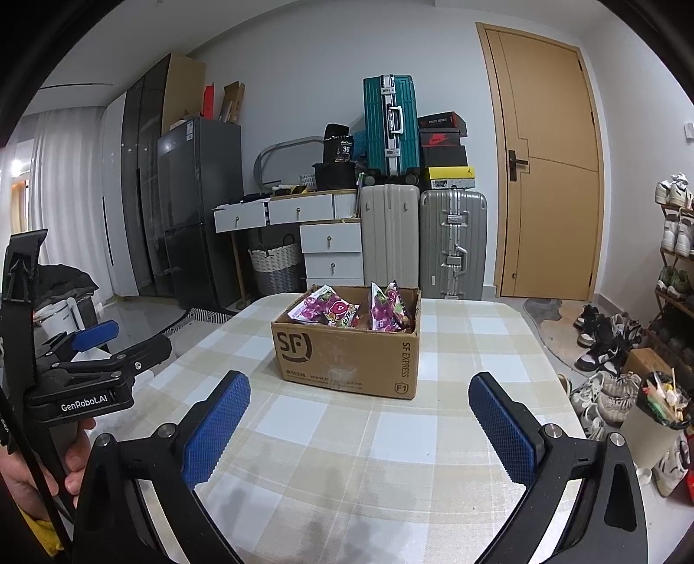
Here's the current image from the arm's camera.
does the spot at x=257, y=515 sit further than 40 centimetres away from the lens no
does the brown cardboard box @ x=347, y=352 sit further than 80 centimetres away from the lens no
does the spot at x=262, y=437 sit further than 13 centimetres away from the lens yes
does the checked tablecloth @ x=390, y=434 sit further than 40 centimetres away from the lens no
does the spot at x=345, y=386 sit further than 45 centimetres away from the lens no
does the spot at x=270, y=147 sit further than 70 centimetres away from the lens yes
